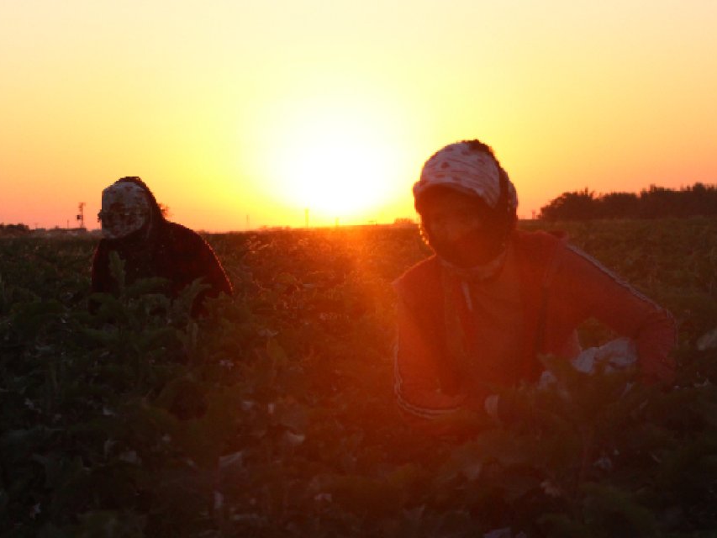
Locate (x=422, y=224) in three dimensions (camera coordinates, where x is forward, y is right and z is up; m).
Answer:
(4.14, 0.29, 0.20)

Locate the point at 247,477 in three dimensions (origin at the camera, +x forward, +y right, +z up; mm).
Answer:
(2390, -290, -545)

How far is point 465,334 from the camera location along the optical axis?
449 cm

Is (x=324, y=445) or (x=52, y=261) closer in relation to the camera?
(x=324, y=445)

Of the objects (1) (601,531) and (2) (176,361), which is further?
(2) (176,361)

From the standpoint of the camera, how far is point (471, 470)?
2469mm

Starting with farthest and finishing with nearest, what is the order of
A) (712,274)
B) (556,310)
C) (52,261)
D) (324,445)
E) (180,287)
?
1. (52,261)
2. (712,274)
3. (180,287)
4. (556,310)
5. (324,445)

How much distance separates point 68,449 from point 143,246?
3.43 meters

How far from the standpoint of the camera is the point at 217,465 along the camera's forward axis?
2314 millimetres

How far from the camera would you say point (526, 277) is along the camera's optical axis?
423cm

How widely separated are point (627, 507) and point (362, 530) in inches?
31.3

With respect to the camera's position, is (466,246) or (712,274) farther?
(712,274)

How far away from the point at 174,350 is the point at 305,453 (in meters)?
0.86

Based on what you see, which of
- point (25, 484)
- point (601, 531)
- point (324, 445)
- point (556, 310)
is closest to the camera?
point (601, 531)

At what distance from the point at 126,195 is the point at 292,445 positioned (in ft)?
14.7

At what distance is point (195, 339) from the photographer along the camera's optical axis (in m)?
3.52

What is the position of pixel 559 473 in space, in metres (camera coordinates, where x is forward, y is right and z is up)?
(2.37, 0.51, -0.52)

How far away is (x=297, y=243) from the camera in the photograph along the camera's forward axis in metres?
17.5

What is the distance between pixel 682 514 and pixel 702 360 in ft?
1.40

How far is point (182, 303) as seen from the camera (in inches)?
161

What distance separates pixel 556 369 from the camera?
7.49 feet

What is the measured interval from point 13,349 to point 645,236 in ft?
53.2

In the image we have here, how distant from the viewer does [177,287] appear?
6.76m
